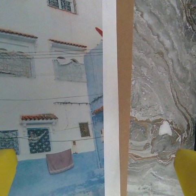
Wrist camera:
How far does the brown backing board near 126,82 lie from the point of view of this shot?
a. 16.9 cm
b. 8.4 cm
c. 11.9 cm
a
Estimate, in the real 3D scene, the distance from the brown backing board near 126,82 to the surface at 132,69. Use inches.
0.7 in
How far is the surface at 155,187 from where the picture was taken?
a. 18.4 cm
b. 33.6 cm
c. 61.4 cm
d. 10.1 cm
a
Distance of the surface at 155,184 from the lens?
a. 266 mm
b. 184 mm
b
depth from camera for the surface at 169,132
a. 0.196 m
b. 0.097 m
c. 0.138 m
a
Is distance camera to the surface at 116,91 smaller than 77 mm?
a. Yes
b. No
b
